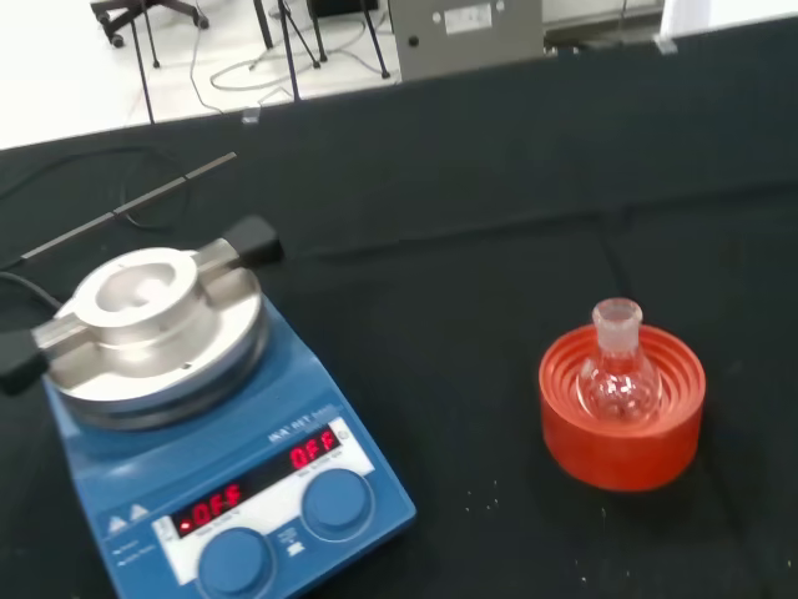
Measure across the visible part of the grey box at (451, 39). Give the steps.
True span ~ 42.5 cm
Endpoints: (397, 39), (543, 39)
Span in pixels = 543 - 397 = 146 px
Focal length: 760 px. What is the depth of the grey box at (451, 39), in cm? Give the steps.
Distance from the camera = focal length * true span / span in pixels = 760 * 42.5 / 146 = 221.2 cm
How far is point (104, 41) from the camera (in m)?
3.337
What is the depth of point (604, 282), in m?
0.594
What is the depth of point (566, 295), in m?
0.589
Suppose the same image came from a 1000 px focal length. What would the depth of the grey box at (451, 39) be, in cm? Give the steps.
Distance from the camera = focal length * true span / span in pixels = 1000 * 42.5 / 146 = 291.1 cm
